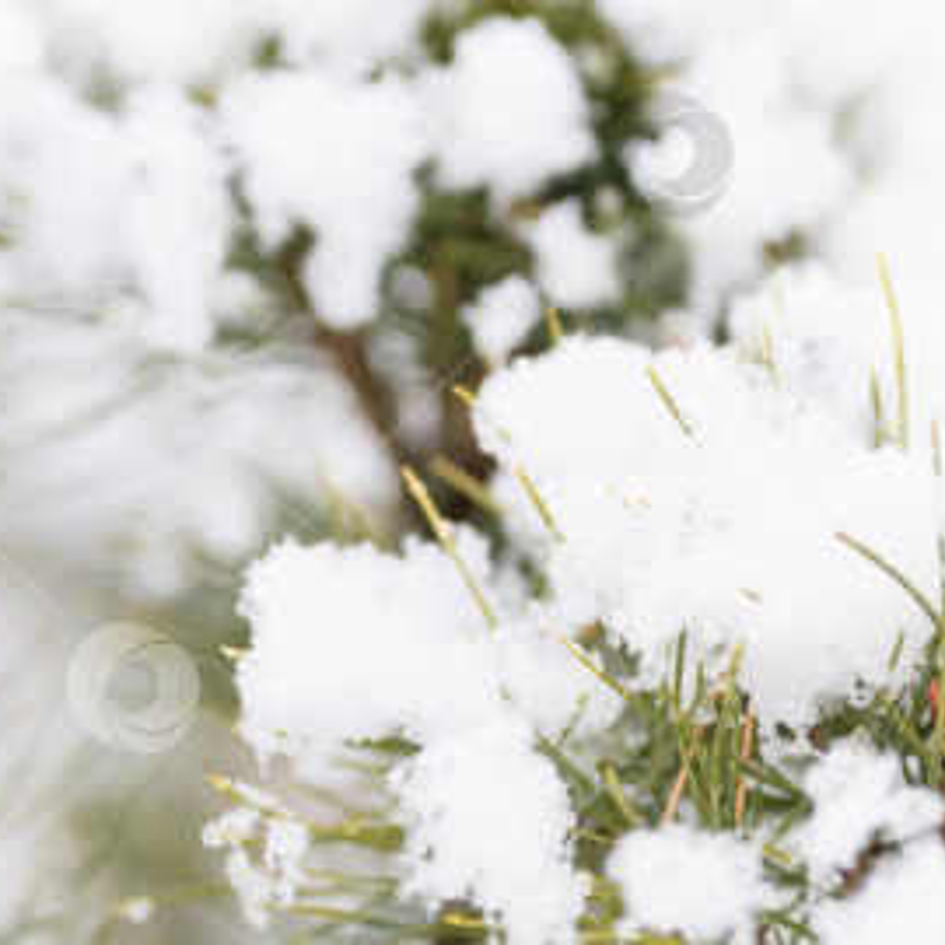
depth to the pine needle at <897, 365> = 22 centimeters
